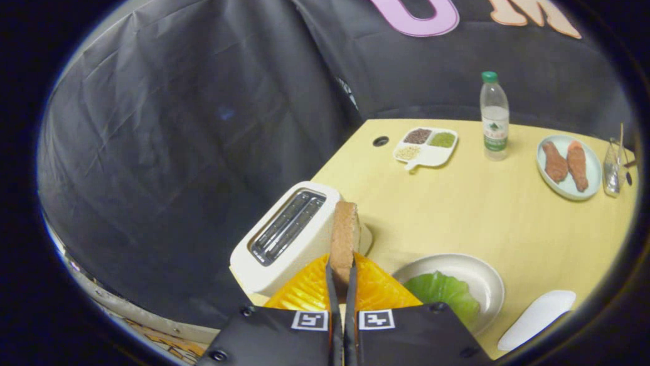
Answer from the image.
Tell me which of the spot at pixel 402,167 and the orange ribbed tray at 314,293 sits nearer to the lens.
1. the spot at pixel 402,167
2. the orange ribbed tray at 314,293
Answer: 2. the orange ribbed tray at 314,293
